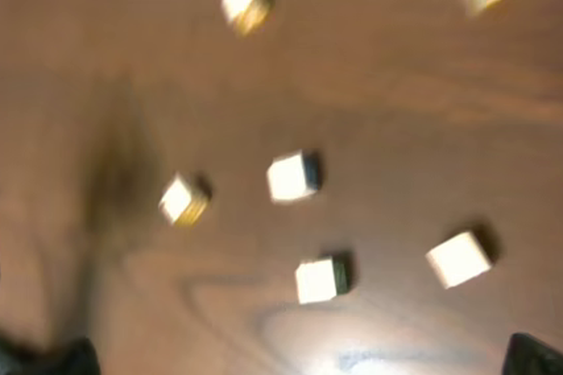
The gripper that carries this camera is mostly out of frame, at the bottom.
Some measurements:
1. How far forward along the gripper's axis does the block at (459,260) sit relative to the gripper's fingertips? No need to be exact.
~19 cm
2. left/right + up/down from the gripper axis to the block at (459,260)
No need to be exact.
12 cm to the right and 9 cm down
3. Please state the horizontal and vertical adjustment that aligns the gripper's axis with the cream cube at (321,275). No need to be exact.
2 cm to the right and 12 cm down
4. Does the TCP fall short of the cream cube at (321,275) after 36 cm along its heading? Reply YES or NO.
NO
